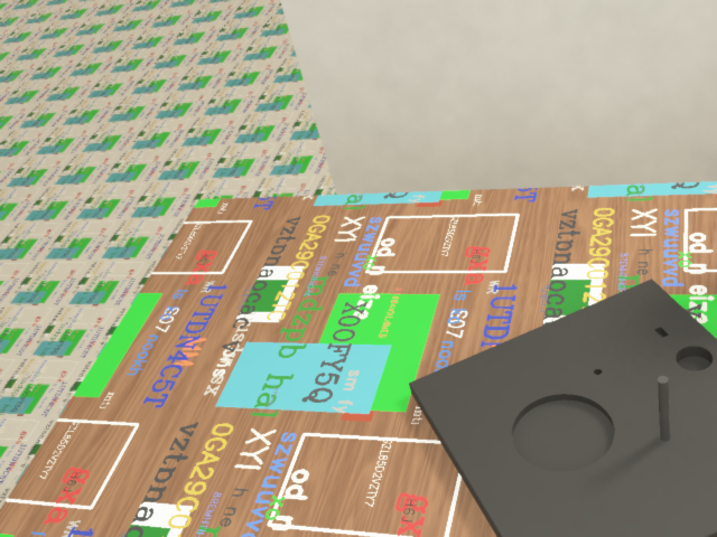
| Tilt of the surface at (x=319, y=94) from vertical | 0° |
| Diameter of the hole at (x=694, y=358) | 2 centimetres |
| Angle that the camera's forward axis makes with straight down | 53° |
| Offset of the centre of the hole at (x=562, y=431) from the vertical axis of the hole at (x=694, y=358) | 9 centimetres |
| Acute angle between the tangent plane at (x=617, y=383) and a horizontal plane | 0° |
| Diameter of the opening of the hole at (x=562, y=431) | 5 centimetres |
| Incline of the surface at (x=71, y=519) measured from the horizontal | 0° |
